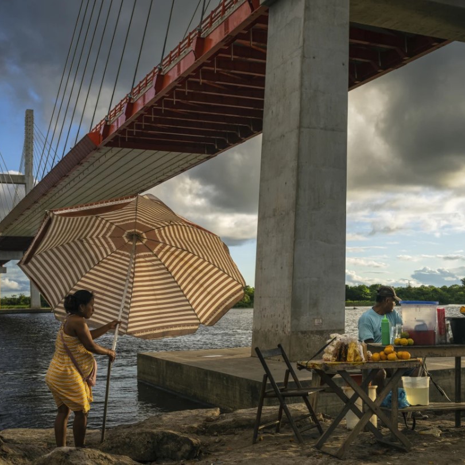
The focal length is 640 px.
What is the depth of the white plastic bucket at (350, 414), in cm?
550.8
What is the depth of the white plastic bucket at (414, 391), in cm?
572.3
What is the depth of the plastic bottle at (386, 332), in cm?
525.4
